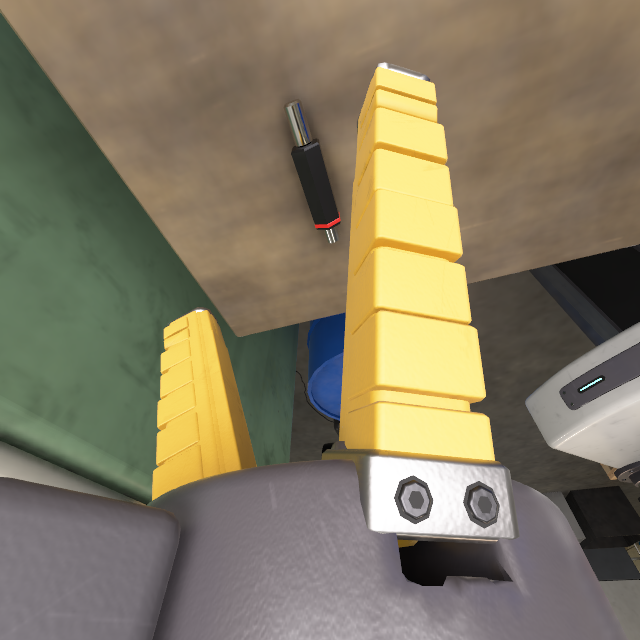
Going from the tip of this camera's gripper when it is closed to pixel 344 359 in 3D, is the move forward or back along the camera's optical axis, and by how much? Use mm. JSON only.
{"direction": "back", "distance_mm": 74}

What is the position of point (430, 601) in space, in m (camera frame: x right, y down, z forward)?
(0.011, 0.028, 0.030)

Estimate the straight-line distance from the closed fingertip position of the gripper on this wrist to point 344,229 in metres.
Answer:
0.135

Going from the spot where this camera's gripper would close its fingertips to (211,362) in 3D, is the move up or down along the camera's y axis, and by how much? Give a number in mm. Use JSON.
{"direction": "down", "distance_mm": 33}

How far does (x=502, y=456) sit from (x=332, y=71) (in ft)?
10.663

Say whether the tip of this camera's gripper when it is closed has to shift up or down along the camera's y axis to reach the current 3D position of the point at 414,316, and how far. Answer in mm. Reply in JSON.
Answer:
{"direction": "down", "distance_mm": 16}

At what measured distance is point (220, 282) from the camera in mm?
298

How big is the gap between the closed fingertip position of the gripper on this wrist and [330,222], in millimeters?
111

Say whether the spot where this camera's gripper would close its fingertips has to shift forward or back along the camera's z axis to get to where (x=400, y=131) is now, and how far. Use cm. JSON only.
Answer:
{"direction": "back", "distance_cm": 7.4}

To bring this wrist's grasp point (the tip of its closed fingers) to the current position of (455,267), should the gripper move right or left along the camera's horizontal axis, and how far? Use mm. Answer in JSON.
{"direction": "right", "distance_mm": 19}

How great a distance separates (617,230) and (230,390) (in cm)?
34.1

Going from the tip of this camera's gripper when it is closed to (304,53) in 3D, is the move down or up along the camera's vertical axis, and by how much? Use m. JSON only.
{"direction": "up", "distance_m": 0.144}

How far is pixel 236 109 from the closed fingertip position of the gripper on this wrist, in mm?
150

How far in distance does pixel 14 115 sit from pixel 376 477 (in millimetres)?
487

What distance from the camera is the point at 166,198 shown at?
0.793 ft

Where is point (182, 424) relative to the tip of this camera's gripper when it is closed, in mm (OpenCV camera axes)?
(-48, 50, -44)

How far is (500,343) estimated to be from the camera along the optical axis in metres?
1.663

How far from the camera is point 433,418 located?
0.133ft

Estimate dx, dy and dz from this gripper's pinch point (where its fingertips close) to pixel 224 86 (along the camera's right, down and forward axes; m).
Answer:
(-0.065, -0.132, 0.053)

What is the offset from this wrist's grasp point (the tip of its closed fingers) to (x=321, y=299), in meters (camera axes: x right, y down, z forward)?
(-0.003, -0.004, 0.173)
